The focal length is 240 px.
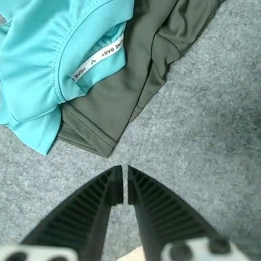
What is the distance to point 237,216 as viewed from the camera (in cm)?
23.2

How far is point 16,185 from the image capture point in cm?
26.8

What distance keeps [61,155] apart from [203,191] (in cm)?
15.0

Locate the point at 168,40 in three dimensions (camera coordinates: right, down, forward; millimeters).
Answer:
(36, -84, 228)

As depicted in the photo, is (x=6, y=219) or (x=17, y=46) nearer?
(x=17, y=46)

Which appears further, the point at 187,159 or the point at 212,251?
the point at 187,159

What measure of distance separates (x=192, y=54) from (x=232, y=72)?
0.142 feet

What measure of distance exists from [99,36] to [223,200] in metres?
0.190

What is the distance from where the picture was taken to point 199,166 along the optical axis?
0.240 m

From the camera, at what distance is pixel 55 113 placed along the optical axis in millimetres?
246

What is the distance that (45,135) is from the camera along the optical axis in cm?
25.2

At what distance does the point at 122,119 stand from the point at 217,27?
129 millimetres

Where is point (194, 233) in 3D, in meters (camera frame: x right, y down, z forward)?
(0.022, 0.035, 0.082)

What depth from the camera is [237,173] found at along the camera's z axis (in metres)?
0.235

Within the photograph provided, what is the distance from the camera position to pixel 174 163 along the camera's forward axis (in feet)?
0.797

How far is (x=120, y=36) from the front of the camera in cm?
22.7

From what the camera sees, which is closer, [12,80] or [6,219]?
[12,80]

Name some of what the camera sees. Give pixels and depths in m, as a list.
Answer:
- olive shirt (122, 92): 0.243 m
- teal shirt (46, 60): 0.214 m
